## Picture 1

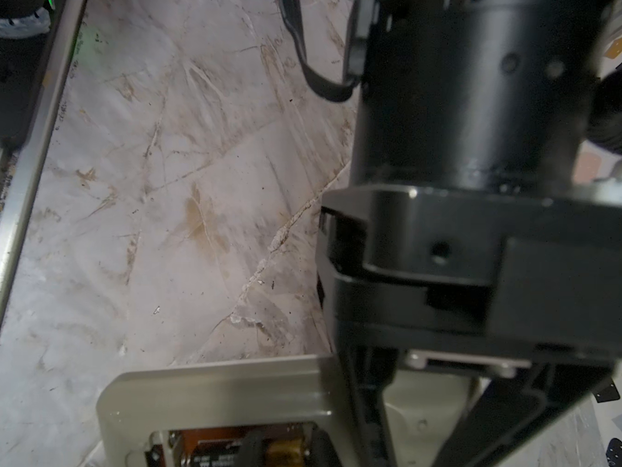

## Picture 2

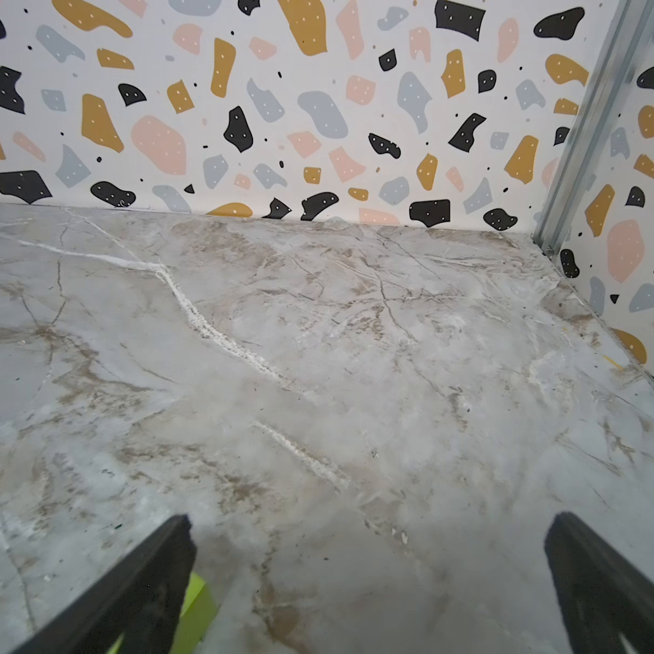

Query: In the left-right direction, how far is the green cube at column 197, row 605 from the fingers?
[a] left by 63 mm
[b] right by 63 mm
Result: a
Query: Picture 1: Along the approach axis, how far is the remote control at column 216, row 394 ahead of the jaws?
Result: 13 mm
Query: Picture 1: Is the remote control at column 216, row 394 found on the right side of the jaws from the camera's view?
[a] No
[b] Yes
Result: a
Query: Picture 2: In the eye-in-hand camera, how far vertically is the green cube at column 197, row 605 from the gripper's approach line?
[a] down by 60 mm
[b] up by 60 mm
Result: a
